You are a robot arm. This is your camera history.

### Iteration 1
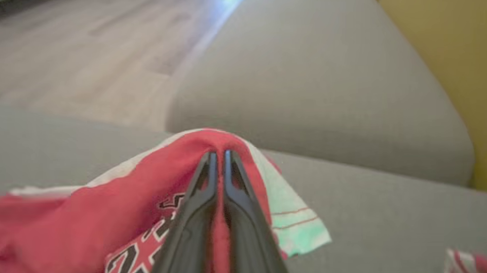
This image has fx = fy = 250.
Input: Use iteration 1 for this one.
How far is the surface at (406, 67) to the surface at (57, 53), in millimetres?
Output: ~1574 millimetres

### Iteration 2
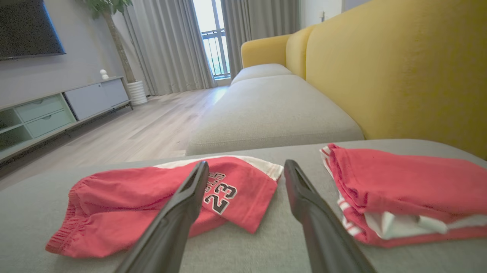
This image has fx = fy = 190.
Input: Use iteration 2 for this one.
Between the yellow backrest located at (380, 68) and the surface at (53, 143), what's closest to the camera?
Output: the yellow backrest located at (380, 68)

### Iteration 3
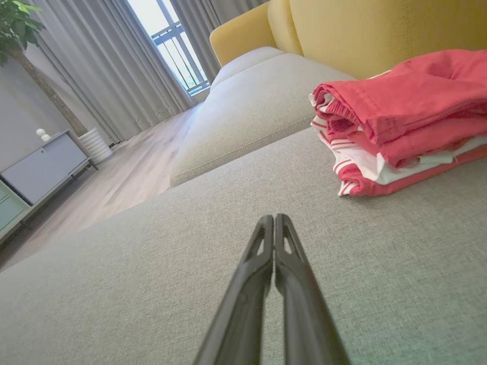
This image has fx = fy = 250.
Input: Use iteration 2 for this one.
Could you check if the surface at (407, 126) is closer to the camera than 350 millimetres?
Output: no
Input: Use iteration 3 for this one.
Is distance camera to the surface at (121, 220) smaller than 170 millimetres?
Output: no
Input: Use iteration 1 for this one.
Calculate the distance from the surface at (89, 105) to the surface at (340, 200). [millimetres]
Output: ~1013 millimetres
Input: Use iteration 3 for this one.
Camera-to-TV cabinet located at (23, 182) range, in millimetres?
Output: ~2145 millimetres
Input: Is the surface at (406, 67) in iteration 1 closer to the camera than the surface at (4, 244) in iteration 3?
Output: yes
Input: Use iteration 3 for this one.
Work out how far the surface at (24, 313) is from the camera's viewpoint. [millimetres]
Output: ~313 millimetres
